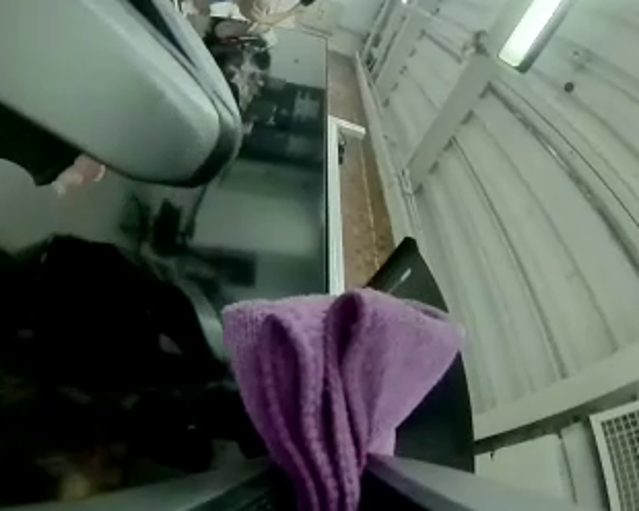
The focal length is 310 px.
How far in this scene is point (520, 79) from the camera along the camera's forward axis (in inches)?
62.20

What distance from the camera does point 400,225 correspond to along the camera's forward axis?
2.007 m

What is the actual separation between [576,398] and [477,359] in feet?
2.398

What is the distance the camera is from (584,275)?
3.315 feet

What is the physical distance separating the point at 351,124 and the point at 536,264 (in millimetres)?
1032

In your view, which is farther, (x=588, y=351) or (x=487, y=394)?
(x=487, y=394)

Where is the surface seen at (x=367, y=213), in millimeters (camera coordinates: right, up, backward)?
(327, 291, -2121)

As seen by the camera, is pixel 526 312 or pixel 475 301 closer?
pixel 526 312

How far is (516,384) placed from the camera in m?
1.161

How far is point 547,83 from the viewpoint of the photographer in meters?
1.366

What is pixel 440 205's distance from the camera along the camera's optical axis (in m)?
2.189

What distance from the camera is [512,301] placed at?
134.3 cm

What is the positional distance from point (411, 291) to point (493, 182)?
174.0 centimetres

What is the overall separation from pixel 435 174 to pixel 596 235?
146.9 centimetres

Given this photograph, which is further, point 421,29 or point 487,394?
point 421,29

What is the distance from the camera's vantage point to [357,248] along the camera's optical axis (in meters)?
1.856

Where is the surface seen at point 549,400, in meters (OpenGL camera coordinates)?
(0.766, -0.454, -0.805)
